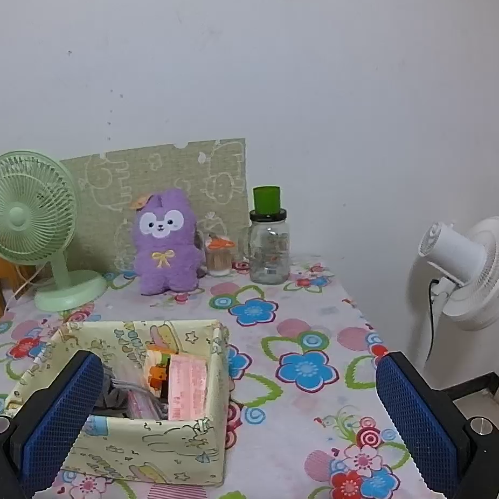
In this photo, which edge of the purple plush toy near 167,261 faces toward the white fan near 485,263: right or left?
Right
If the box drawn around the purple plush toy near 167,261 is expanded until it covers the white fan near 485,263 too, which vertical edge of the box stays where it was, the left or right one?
Left
